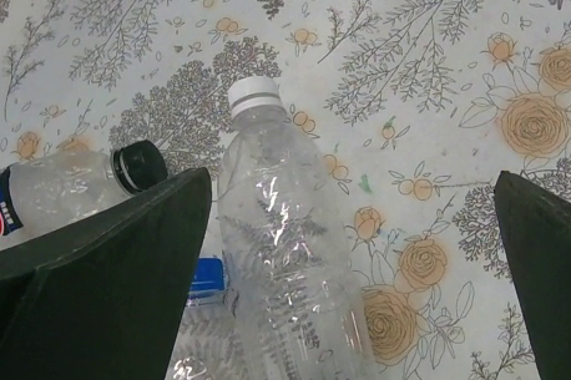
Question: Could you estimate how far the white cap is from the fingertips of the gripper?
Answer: 147 millimetres

